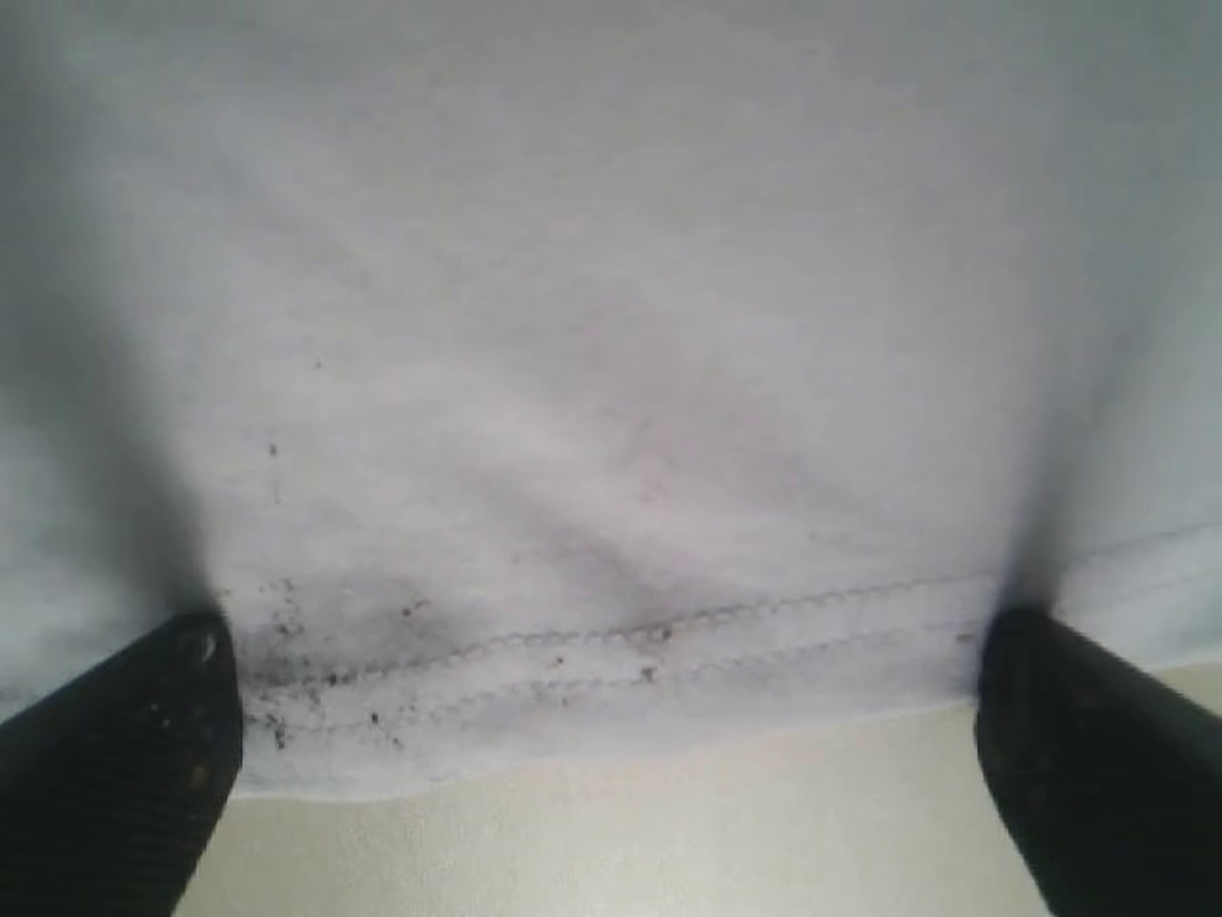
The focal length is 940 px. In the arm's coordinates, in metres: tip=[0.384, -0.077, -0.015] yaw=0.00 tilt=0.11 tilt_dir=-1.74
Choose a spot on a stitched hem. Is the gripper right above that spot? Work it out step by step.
Stitched hem: pixel (631, 635)
Going straight down, the gripper lands at: (620, 681)
Gap right in the image ≈ 0.001 m
Gap up in the image ≈ 0.005 m
Image right, in the arm's axes = (cos(yaw), sin(yaw)) = (cos(0.00), sin(0.00)) = (1.000, 0.000)
Image up, in the arm's axes = (-sin(yaw), cos(yaw)) = (0.000, 1.000)
Move = gap right · image right + gap up · image up = 0.001 · (1.000, 0.000) + 0.005 · (0.000, 1.000) = (0.001, 0.005) m
Target = tip + move = (0.384, -0.077) + (0.001, 0.005) = (0.385, -0.072) m
Distance to move = √(0.001² + 0.005²) = 0.005 m
Lined up (within 0.02 m)? 0.005 < 0.02, so yes
